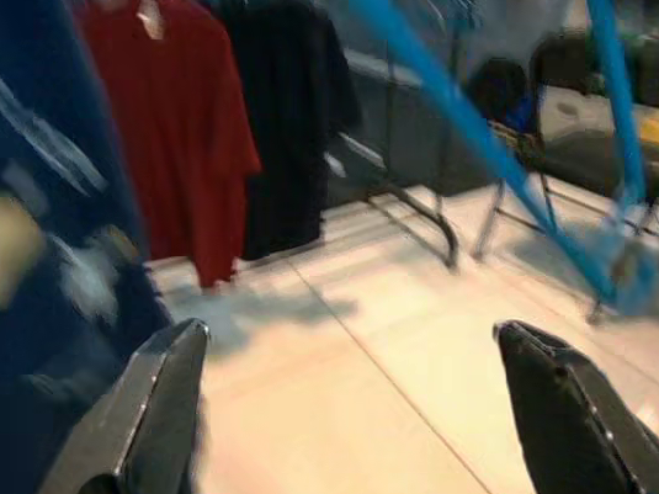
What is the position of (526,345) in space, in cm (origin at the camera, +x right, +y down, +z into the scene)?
(3.8, 1.9, 9.8)

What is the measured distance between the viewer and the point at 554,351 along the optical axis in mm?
92

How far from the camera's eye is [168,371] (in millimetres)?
84

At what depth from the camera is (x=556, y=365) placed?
0.088 meters

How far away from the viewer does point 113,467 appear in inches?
2.64

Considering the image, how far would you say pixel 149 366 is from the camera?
85mm

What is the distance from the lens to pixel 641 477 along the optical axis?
0.068m

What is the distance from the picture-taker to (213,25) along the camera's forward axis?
34.98 inches

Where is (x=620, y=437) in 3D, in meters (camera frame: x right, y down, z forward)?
(0.043, 0.028, 0.074)

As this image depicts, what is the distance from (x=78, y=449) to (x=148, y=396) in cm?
1.4

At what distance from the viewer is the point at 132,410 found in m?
0.073

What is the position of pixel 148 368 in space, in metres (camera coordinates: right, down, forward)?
(-0.032, 0.021, 0.085)

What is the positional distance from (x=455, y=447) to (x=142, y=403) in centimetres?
101.8

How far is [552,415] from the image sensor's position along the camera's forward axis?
0.287 ft
